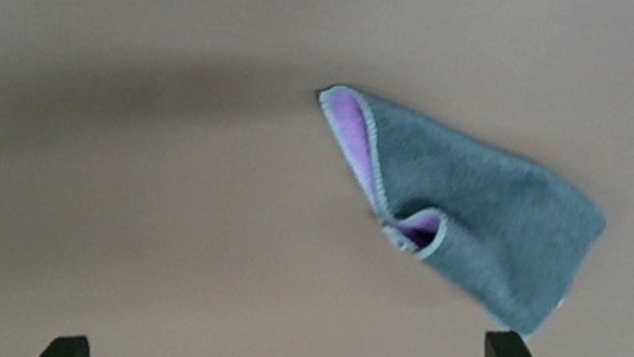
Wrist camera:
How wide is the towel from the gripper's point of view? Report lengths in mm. Around 86 millimetres.
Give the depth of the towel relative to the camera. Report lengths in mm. Around 454 millimetres.
